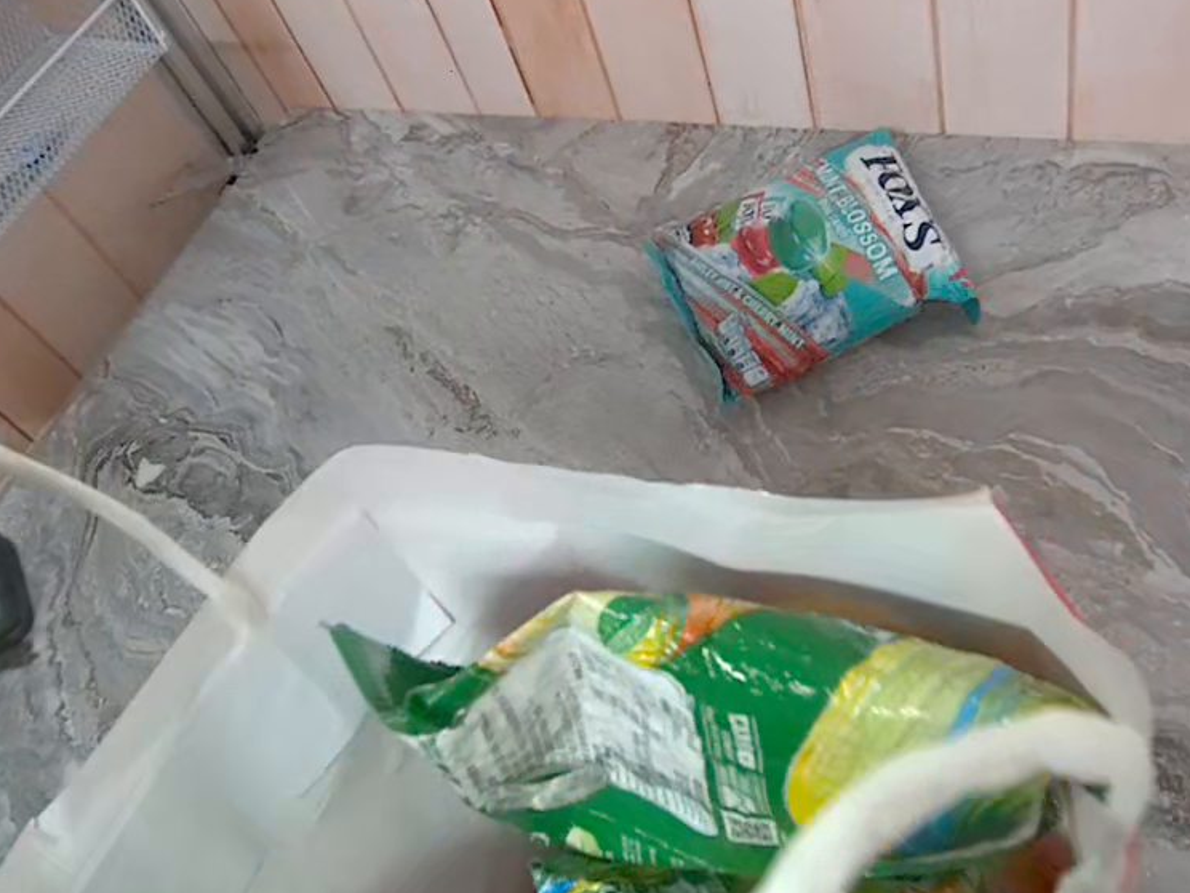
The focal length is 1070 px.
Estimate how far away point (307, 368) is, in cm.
66.3
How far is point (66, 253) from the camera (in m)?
0.778
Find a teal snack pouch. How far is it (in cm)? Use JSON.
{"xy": [806, 266], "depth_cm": 54.3}
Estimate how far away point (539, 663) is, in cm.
20.7
